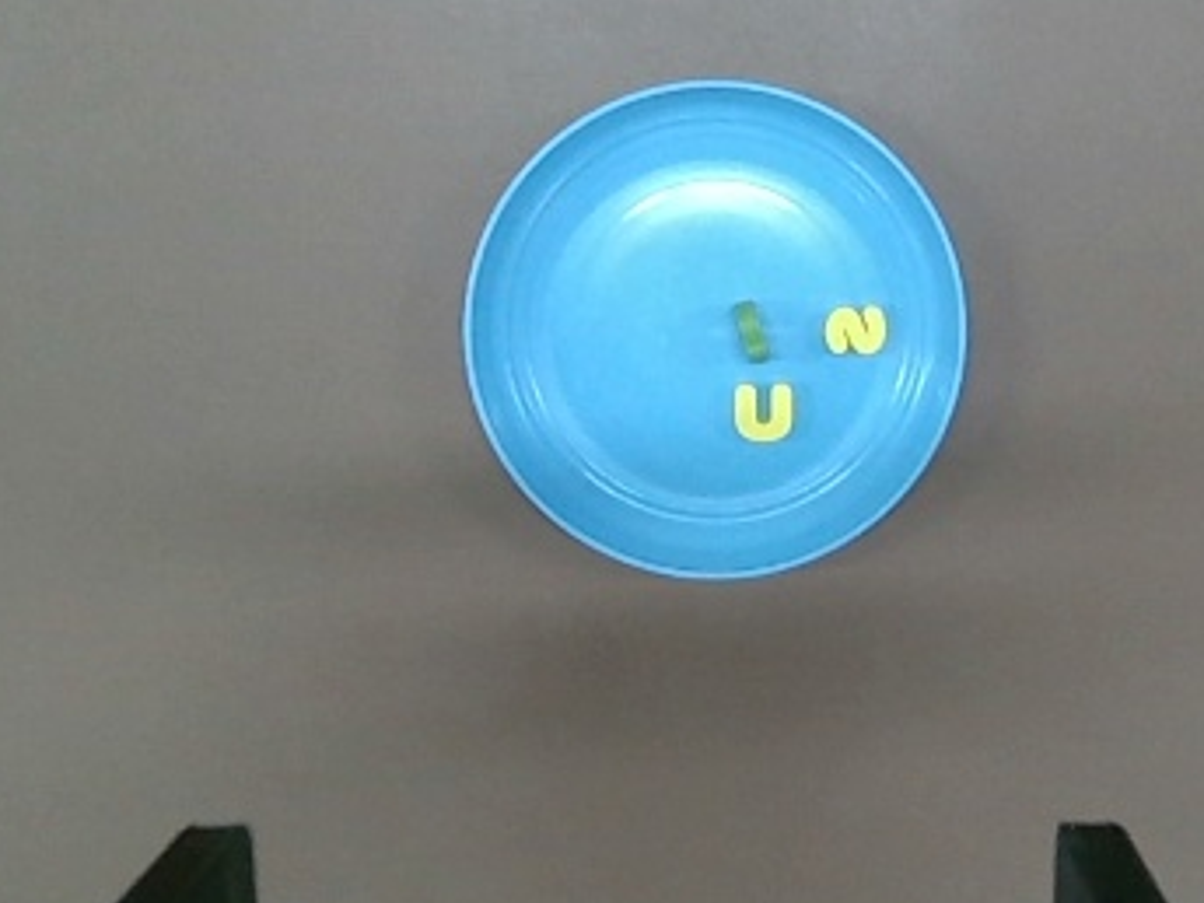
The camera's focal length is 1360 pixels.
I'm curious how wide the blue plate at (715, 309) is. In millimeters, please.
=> 195 millimeters
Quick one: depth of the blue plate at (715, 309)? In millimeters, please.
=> 550 millimeters
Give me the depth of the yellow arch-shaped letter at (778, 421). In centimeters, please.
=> 55.2 centimeters
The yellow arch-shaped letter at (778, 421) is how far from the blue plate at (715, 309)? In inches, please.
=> 2.1 inches
